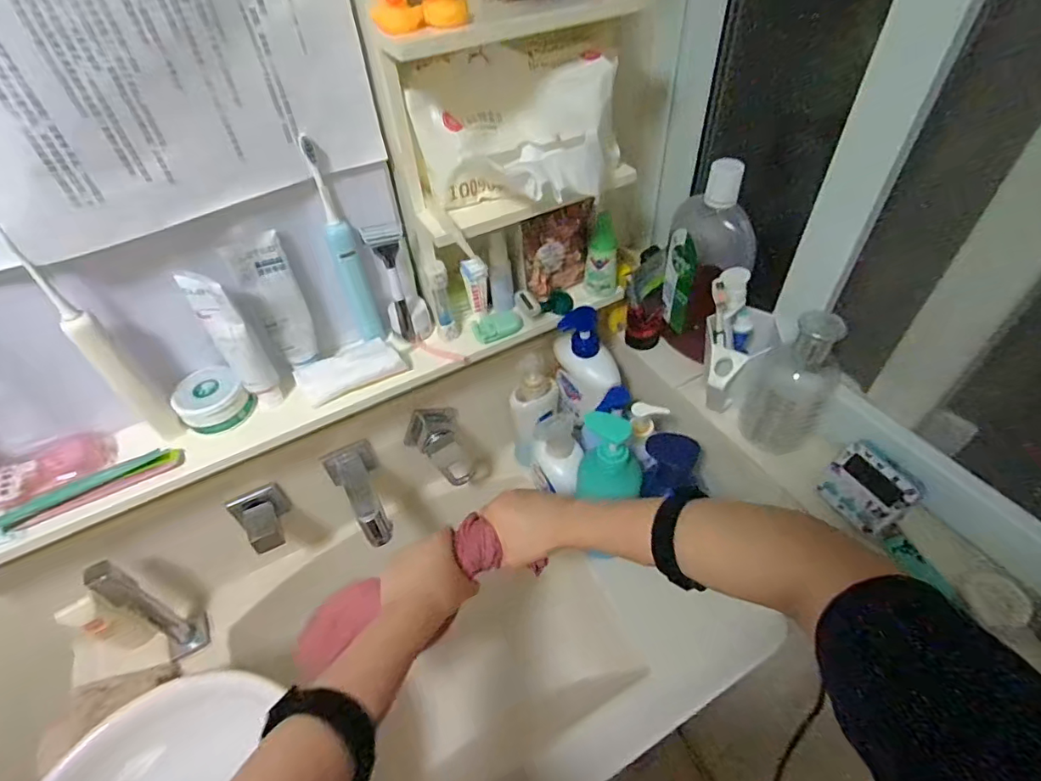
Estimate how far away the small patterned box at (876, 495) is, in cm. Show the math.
Opposite edges: (835, 458), (900, 519)
True size ≈ 8.9 cm
Size in pixels = √((900 − 835)² + (519 − 458)²) = 89 px
Focal length ≈ 510 px
Distance = focal length × true size / size in pixels = 510 × 8.9 / 89 = 51.0 cm
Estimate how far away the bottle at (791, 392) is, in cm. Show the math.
Opposite edges: (831, 313), (759, 449)
True size ≈ 16.3 cm
Size in pixels = √((831 − 759)² + (449 − 313)²) = 154 px
Distance = focal length × true size / size in pixels = 510 × 16.3 / 154 = 54.0 cm
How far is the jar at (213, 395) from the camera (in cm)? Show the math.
Opposite edges: (188, 374), (235, 426)
True size ≈ 7.3 cm
Size in pixels = √((235 − 188)² + (426 − 374)²) = 70 px
Distance = focal length × true size / size in pixels = 510 × 7.3 / 70 = 53.2 cm
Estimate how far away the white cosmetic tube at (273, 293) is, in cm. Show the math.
Opposite edges: (238, 229), (316, 360)
True size ≈ 15.4 cm
Size in pixels = √((316 − 238)² + (360 − 229)²) = 152 px
Distance = focal length × true size / size in pixels = 510 × 15.4 / 152 = 51.7 cm
